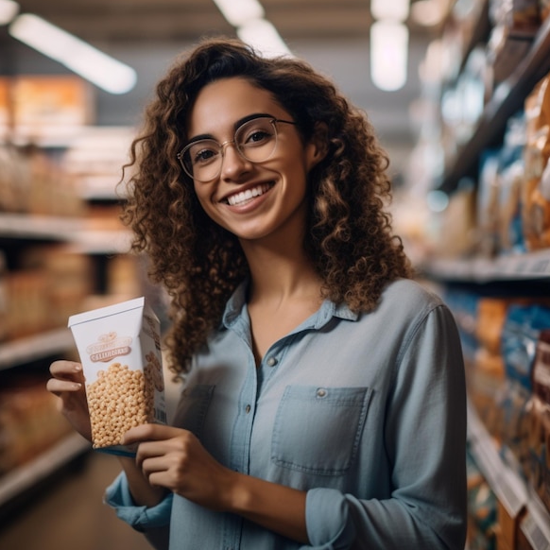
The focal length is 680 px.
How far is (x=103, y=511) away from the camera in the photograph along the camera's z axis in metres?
3.96

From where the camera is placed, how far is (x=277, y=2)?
6.87 meters

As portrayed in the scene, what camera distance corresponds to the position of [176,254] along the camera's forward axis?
5.31 feet

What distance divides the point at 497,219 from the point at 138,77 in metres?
10.0

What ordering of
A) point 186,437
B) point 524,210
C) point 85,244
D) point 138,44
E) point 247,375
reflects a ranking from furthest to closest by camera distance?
point 138,44, point 85,244, point 524,210, point 247,375, point 186,437

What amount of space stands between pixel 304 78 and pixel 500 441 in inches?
50.6

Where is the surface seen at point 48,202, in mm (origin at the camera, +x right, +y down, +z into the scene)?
(-1484, -474, 4490)

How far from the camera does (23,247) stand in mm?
4633

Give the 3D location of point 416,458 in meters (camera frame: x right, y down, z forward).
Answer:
(0.25, 0.32, 1.20)

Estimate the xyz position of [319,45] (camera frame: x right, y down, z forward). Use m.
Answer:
(0.56, -2.85, 8.49)

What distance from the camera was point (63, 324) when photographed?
476 cm

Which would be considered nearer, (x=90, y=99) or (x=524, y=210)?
(x=524, y=210)

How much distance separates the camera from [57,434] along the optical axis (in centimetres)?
445

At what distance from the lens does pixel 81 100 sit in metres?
6.28

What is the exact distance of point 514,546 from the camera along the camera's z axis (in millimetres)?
1705

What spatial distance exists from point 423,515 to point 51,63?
1089 centimetres

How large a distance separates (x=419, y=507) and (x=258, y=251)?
0.60 metres

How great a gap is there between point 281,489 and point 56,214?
153 inches

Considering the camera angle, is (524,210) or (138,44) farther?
(138,44)

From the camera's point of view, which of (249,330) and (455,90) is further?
(455,90)

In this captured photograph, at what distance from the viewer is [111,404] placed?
1157mm

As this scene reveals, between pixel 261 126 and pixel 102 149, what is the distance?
5.10 m

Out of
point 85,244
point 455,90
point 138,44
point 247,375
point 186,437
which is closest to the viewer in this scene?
point 186,437
